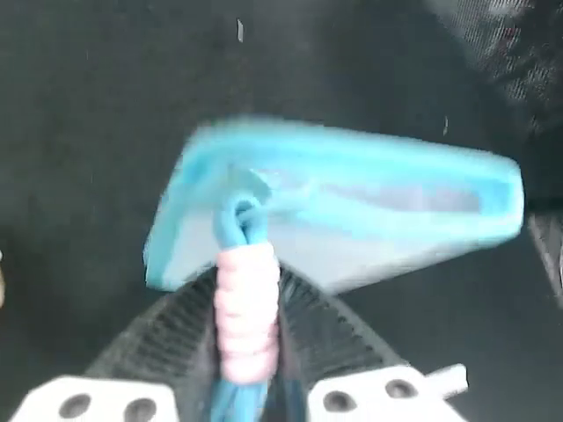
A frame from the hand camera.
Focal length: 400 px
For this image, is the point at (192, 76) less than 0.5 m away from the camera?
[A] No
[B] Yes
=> B
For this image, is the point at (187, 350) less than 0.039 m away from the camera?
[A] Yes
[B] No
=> B
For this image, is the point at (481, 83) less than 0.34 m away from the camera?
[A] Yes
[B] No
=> B
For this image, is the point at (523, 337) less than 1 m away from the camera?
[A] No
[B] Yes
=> B
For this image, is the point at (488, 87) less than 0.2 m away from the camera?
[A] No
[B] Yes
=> A
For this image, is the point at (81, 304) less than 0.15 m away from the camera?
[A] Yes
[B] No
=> B
